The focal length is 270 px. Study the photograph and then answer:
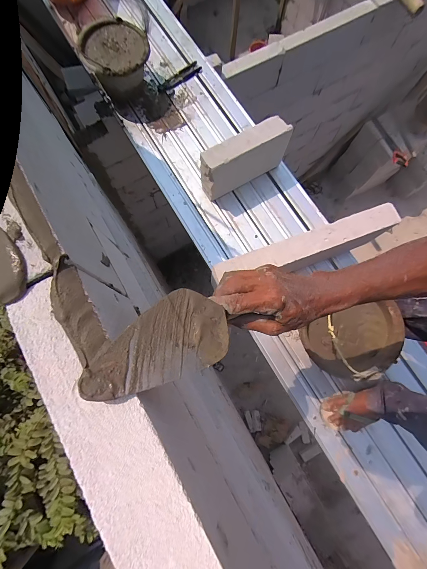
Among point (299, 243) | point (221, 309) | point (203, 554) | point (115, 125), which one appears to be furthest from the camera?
point (115, 125)

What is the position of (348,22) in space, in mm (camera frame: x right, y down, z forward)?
(637, -1233, 1264)

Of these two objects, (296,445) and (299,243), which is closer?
(299,243)

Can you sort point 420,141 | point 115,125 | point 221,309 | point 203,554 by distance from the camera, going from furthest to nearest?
point 420,141 > point 115,125 > point 221,309 > point 203,554

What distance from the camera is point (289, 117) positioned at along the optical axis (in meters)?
2.151

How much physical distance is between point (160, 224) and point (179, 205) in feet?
3.806

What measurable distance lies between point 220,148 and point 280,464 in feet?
8.014

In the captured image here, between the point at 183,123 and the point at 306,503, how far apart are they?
241.7 cm

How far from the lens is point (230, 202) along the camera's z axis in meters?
0.994

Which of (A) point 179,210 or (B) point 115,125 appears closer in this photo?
(A) point 179,210

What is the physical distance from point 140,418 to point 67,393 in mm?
68

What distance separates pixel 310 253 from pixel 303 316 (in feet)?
1.596

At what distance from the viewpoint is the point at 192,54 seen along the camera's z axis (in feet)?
3.835

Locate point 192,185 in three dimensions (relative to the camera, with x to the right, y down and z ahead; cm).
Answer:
(-7.9, -38.0, 102.5)

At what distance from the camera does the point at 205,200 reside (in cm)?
100.4

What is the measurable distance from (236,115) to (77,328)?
3.684ft

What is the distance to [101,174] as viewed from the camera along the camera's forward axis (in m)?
1.356

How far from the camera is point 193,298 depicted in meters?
0.301

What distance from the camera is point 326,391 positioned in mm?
890

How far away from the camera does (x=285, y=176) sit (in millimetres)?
1045

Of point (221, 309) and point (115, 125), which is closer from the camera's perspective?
point (221, 309)

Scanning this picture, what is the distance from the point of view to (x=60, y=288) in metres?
0.247

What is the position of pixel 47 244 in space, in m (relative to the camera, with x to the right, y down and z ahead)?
(-0.156, -0.037, 0.252)
